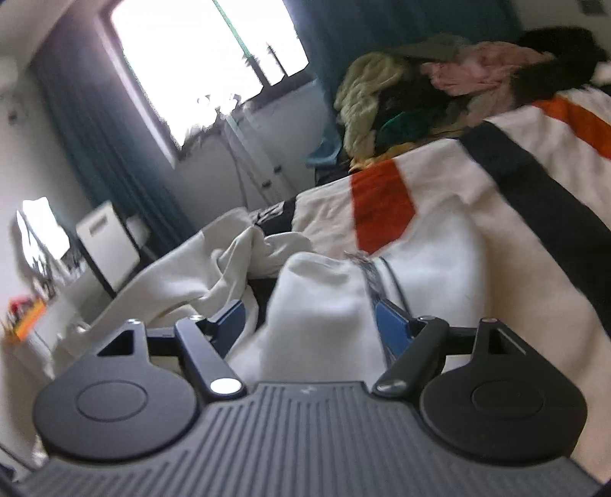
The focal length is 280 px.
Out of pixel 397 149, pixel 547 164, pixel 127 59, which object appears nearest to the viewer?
pixel 547 164

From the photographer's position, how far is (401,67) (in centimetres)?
109.2

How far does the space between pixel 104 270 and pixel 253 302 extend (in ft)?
3.911

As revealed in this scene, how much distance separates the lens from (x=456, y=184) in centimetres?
37.2

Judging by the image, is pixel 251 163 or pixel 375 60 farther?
pixel 251 163

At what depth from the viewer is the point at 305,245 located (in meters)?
0.420

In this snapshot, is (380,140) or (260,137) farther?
(260,137)

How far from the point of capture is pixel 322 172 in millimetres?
1345

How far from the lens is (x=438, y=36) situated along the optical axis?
107.1cm

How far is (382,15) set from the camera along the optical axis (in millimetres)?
1144

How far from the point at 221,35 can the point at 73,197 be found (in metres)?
1.556

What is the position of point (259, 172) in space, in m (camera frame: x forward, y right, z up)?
(1.526, -0.285, 0.361)

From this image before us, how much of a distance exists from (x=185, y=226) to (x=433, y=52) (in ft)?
5.949

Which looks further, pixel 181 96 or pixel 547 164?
pixel 181 96

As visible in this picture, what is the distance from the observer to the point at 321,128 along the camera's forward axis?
1496 millimetres

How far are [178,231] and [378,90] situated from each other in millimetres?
1509

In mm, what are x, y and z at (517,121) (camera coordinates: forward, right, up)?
(389, 381, 216)

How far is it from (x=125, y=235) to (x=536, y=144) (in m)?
1.696

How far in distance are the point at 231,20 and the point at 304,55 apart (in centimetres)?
60.9

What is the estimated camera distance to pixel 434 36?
1.090 m

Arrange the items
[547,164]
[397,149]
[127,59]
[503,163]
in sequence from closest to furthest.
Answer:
[547,164] → [503,163] → [397,149] → [127,59]

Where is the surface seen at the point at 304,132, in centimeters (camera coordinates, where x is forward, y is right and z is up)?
(152.0, -3.5, 58.8)

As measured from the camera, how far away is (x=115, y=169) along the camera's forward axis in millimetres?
1581
